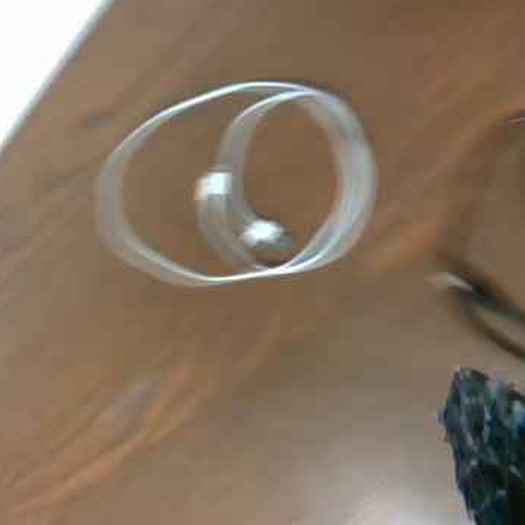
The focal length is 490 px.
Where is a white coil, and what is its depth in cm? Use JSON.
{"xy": [235, 232], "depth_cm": 39.0}
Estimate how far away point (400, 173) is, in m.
0.326
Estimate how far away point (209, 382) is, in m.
0.399
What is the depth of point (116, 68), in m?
0.459
